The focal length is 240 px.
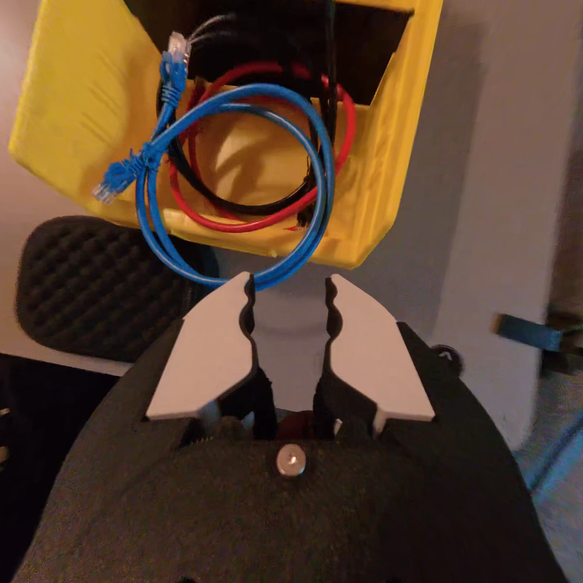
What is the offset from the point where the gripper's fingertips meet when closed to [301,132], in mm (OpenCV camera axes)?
(7, -94, 12)

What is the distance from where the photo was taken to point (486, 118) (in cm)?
21.8

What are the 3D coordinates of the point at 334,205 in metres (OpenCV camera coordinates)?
(0.038, -0.076, 0.216)

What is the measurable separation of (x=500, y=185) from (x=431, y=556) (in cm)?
27.6

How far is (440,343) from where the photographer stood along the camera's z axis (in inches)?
8.43

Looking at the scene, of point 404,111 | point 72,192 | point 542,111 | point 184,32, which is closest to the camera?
point 404,111

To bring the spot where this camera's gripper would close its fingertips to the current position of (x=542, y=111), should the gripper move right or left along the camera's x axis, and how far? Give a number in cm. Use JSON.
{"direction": "right", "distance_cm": 22.1}

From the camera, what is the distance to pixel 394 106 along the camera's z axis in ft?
0.479

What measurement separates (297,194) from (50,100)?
0.525 ft

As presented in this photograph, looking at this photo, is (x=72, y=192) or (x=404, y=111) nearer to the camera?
(x=404, y=111)

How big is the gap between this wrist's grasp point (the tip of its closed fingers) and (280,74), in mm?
171

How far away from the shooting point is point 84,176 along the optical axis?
0.169 metres

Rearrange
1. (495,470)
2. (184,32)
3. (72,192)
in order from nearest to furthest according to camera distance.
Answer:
(495,470)
(72,192)
(184,32)

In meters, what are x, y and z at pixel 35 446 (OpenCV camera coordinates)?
(-0.267, 0.161, 0.255)

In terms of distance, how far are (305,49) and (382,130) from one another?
8.2 cm

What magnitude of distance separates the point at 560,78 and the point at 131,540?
1.277 ft

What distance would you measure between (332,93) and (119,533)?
229 mm

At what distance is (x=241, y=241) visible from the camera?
0.578 ft

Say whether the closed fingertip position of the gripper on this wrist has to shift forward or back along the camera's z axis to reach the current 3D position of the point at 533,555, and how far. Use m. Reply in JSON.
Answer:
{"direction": "back", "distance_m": 0.103}

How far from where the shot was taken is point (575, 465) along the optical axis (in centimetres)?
79.0

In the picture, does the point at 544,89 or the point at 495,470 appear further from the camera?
the point at 544,89

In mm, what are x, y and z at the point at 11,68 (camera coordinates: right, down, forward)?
(-285, -228, 250)

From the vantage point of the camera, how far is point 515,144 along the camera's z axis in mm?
216

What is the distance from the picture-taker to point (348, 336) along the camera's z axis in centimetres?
8.6

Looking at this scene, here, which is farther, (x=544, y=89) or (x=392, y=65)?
(x=544, y=89)

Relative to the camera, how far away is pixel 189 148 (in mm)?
218

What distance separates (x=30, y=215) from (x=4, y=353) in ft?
0.457
